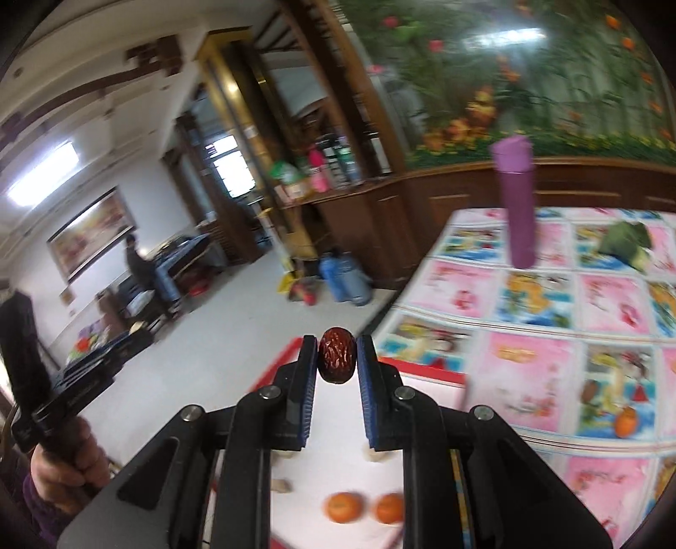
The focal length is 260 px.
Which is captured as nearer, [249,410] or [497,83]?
[249,410]

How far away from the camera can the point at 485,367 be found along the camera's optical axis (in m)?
0.271

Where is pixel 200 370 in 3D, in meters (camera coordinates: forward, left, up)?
(1.898, 1.136, -0.778)

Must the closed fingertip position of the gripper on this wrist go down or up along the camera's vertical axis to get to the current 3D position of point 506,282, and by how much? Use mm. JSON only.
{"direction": "up", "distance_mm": 30}

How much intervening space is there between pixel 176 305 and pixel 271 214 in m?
2.235

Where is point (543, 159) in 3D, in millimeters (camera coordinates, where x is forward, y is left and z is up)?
(803, -946, 543)

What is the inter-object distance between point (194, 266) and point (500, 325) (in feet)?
14.271

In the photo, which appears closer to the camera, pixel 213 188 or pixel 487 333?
pixel 487 333

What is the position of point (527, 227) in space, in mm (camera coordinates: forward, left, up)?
(332, -314, 84)

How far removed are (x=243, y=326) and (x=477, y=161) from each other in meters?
2.192

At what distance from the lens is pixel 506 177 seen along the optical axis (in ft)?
1.012

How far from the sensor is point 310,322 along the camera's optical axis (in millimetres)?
1898

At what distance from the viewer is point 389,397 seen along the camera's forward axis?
0.252 ft

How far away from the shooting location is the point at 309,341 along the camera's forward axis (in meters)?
0.116

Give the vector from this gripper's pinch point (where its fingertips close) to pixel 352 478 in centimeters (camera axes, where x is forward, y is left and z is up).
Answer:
(8.4, -1.8, -17.2)

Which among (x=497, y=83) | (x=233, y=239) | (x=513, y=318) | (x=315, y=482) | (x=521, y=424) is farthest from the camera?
(x=233, y=239)

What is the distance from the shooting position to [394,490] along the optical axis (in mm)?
188

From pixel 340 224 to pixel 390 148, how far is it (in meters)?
0.615

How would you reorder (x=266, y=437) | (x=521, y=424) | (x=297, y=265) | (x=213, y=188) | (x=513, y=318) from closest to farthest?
(x=266, y=437), (x=521, y=424), (x=513, y=318), (x=297, y=265), (x=213, y=188)

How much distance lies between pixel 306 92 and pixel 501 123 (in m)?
4.730

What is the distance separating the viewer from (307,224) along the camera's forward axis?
7.034 feet

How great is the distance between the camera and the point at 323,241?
226.4cm

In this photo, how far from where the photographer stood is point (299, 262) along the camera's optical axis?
2.310 m

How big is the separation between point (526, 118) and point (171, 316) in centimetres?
418.0

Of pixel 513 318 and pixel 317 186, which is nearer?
pixel 513 318

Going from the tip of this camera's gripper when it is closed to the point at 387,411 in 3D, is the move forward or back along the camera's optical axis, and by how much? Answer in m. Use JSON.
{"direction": "back", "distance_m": 0.058}

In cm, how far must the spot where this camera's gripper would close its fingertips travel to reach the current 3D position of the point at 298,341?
27.9
